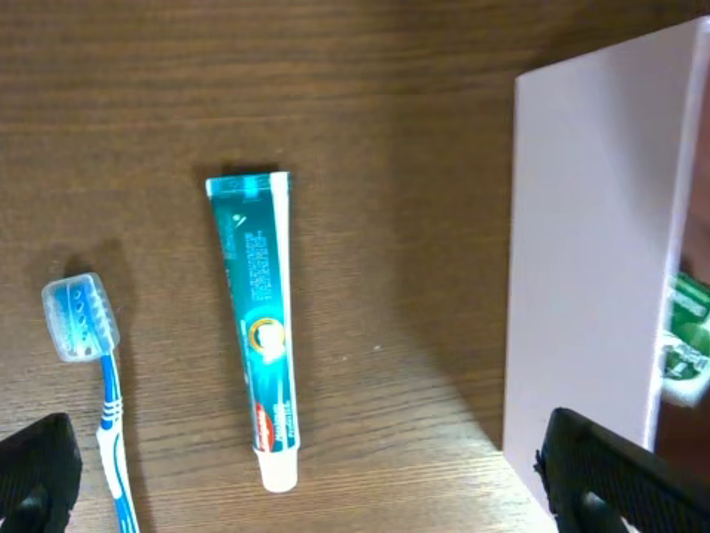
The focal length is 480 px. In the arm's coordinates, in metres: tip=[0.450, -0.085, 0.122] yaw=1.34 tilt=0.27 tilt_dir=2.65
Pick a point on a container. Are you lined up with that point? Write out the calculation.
Container: at (587, 253)
Where the gripper would land: (294, 284)
Gap right in the picture ≈ 0.102 m
Gap up in the picture ≈ 0.024 m
Picture right, in the arm's axes = (cos(yaw), sin(yaw)) = (cos(1.34), sin(1.34)) = (0.229, 0.973)
Picture up, in the arm's axes = (-sin(yaw), cos(yaw)) = (-0.973, 0.229)
Move = gap right * picture right + gap up * picture up = 0.102 * (0.229, 0.973) + 0.024 * (-0.973, 0.229) = (0.000, 0.105) m
New position = tip + move = (0.450, -0.085) + (0.000, 0.105) = (0.450, 0.020) m
Length of the move = sqrt(0.000^2 + 0.105^2) = 0.105 m
Lined up (within 0.02 m)? 0.105 >= 0.02, so no
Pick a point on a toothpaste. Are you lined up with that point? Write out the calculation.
Toothpaste: at (259, 320)
Where the gripper would land: (294, 284)
Gap right in the picture ≈ -0.016 m
Gap up in the picture ≈ -0.012 m
Picture right, in the arm's axes = (cos(yaw), sin(yaw)) = (cos(1.34), sin(1.34)) = (0.229, 0.973)
Picture up, in the arm's axes = (-sin(yaw), cos(yaw)) = (-0.973, 0.229)
Move = gap right * picture right + gap up * picture up = -0.016 * (0.229, 0.973) + (-0.012) * (-0.973, 0.229) = (0.008, -0.018) m
New position = tip + move = (0.450, -0.085) + (0.008, -0.018) = (0.458, -0.103) m
Length of the move = sqrt(0.008^2 + (-0.018)^2) = 0.01970 m
Lined up (within 0.02 m)? 0.01970 < 0.02, so yes
